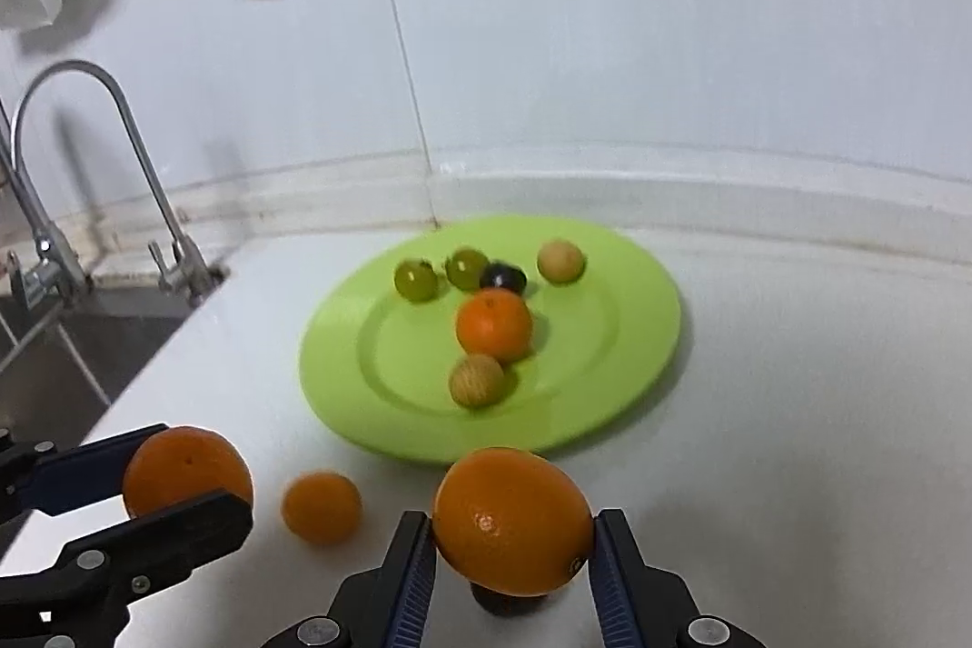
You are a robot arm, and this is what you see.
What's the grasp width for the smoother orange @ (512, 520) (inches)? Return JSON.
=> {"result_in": 1.2}
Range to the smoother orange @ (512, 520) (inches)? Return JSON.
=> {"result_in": 4.2}
